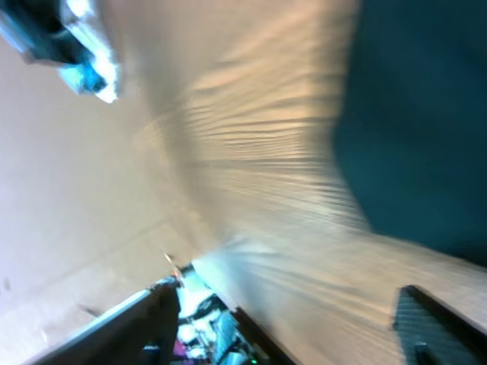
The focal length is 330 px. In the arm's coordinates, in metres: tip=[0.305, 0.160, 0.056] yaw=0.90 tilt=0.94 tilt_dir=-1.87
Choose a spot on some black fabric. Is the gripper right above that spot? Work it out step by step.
Black fabric: at (474, 145)
Where the gripper would land: (429, 198)
Offset right in the picture ≈ 0.008 m
Offset up in the picture ≈ 0.029 m
Picture right, in the arm's axes = (cos(yaw), sin(yaw)) = (cos(0.90), sin(0.90)) = (0.622, 0.783)
Picture up, in the arm's axes = (-sin(yaw), cos(yaw)) = (-0.783, 0.622)
Move = offset right * picture right + offset up * picture up = 0.008 * (0.622, 0.783) + 0.029 * (-0.783, 0.622) = (-0.018, 0.024) m
Goal = tip + move = (0.305, 0.160) + (-0.018, 0.024) = (0.287, 0.184) m
Distance to move = sqrt((-0.018)^2 + 0.024^2) = 0.030 m
Lined up (within 0.02 m)? 0.030 >= 0.02, so no
